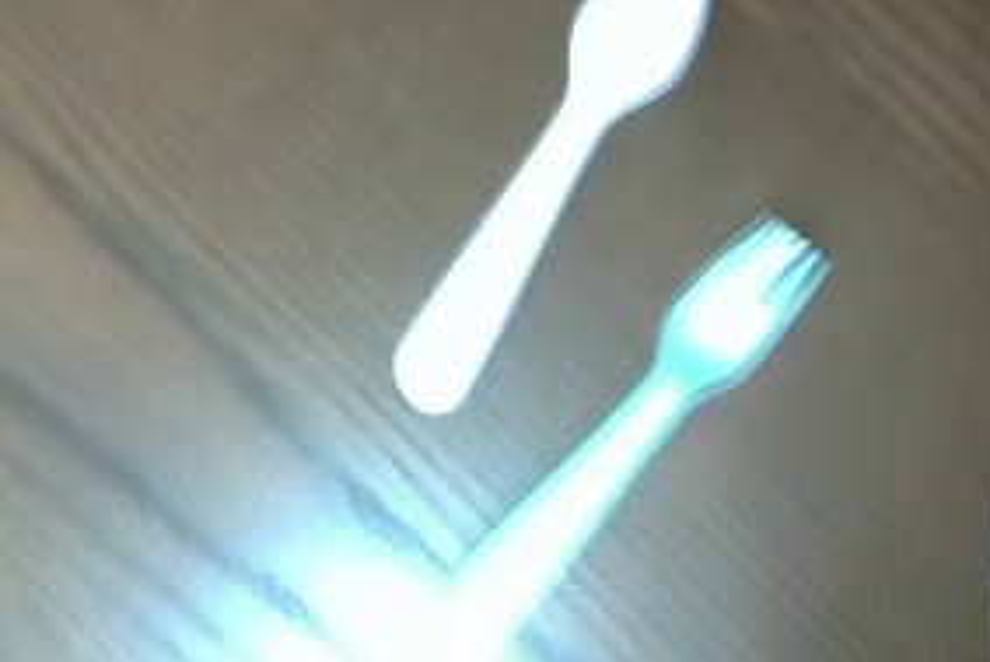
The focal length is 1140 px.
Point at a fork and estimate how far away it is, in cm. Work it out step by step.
Position in the image: (732, 313)
Endpoints: (473, 635), (798, 231)
Size in the image = √((798 − 473)² + (635 − 231)²) = 518 px
Physical size ≈ 15.9 cm
Distance = focal length × physical size / size in the image = 1140 × 15.9 / 518 = 35.0 cm
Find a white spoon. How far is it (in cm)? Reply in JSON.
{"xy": [638, 26], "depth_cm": 34.9}
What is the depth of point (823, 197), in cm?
34.4
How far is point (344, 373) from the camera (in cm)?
36.1
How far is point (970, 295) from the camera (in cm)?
33.7
